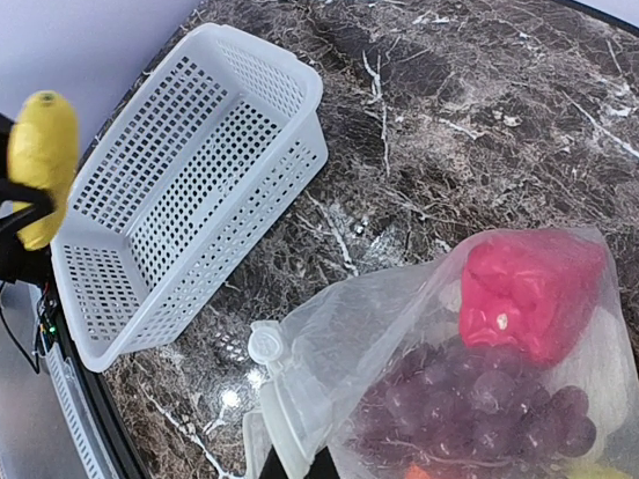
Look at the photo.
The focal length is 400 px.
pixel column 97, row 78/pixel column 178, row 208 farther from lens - Pixel column 97, row 78.
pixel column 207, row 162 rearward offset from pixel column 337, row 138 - 0.075 m.
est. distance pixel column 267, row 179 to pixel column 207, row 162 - 0.186 m.
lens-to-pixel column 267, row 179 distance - 0.324 m.
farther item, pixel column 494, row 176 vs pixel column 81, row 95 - Pixel column 81, row 95.
